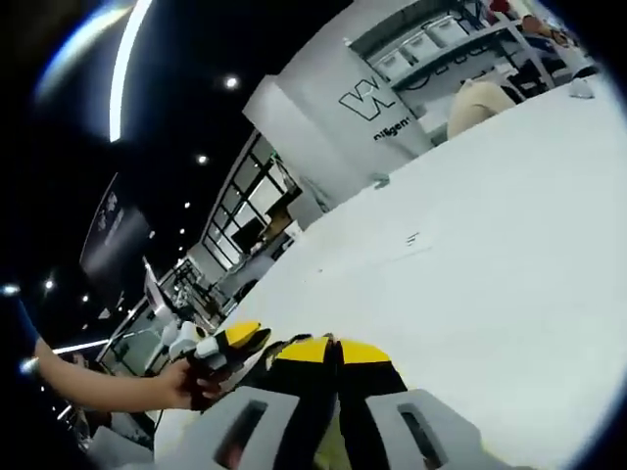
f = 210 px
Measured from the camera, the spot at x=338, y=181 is 2.5 meters away.
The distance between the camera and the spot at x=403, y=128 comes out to 2.0 meters.
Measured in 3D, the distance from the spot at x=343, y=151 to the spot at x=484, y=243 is 2.5 meters.
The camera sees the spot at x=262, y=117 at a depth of 2.4 meters.
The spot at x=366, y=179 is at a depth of 2.5 meters.
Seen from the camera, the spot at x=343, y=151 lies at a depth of 2.4 meters.
